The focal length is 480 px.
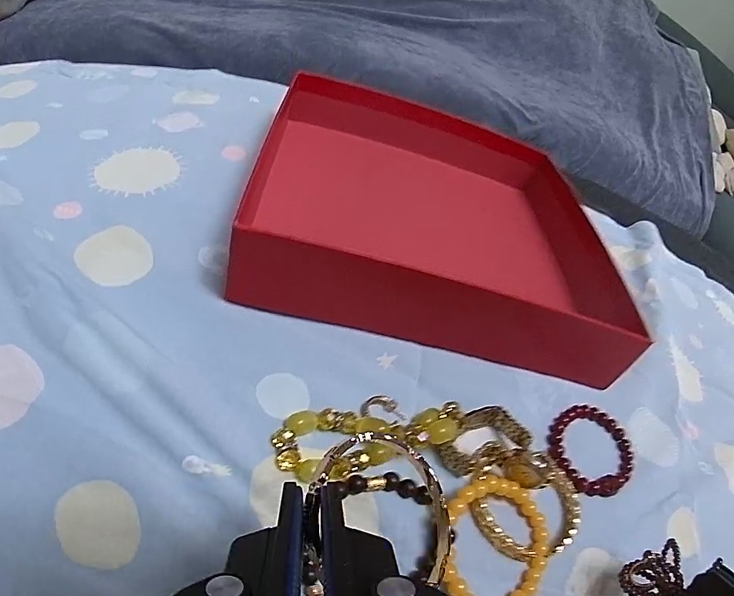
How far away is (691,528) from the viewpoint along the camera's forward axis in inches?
8.67

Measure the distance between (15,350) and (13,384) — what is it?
1.9cm

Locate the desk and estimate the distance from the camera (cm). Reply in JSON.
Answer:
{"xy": [0, 333], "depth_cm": 17.3}

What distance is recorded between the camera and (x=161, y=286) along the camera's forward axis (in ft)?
0.735

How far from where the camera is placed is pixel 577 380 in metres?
0.268

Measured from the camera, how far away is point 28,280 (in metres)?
0.198

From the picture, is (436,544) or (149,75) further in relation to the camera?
(149,75)

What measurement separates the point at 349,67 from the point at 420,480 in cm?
82.7

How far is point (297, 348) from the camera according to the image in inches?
8.76

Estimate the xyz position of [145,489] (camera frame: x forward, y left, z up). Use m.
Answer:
(0.151, 0.081, -0.069)

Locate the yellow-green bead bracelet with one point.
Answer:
(355, 427)

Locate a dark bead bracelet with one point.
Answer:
[387, 482]

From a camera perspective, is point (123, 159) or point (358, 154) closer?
point (123, 159)

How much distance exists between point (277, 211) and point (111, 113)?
196 mm

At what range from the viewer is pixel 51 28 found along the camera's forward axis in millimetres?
675

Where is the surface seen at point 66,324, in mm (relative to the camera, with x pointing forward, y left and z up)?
(188, 138, -8)

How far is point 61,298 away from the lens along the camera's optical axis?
0.197m

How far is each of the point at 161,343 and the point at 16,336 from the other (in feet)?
0.237

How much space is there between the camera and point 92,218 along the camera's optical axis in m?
0.245

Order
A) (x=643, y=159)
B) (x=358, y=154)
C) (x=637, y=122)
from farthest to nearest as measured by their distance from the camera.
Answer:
1. (x=637, y=122)
2. (x=643, y=159)
3. (x=358, y=154)
